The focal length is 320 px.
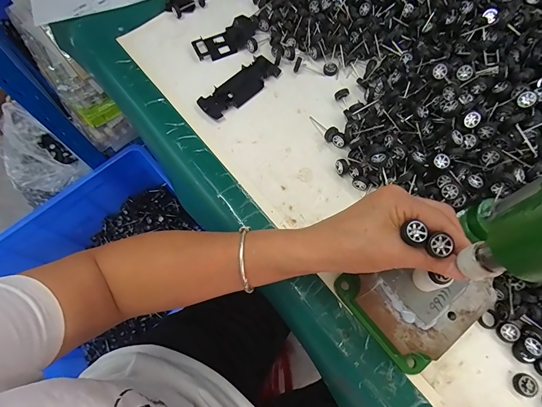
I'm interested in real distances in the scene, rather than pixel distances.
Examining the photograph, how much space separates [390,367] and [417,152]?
23.5cm

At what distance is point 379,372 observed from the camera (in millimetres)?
324

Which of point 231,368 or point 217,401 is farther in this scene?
point 231,368

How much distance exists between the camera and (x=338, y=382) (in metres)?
0.343

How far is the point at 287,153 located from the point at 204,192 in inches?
4.64

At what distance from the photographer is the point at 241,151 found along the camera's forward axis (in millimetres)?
422

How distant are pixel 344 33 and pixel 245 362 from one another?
54.4 cm

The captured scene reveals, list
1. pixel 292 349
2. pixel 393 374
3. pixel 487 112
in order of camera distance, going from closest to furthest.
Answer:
pixel 393 374, pixel 487 112, pixel 292 349

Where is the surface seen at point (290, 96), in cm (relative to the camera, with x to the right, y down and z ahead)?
(2.8, -15.1, 45.5)

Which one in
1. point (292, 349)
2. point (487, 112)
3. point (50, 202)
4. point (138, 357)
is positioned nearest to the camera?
point (487, 112)

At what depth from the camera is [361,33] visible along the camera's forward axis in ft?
1.487

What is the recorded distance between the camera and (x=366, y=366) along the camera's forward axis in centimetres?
32.6

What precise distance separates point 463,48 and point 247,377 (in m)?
0.589

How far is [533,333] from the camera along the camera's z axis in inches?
12.66

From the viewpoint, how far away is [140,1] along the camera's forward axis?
53.6cm

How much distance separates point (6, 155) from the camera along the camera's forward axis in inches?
38.17

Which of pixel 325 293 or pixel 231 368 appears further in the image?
pixel 231 368

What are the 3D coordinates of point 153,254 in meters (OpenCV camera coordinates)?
(-0.107, 0.046, 0.292)

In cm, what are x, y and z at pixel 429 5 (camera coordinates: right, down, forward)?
(23.0, -28.8, 46.8)

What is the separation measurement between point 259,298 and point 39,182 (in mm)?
850

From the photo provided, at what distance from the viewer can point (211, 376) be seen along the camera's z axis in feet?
1.450

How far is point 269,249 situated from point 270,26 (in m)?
0.378

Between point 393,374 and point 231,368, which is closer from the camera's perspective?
point 393,374
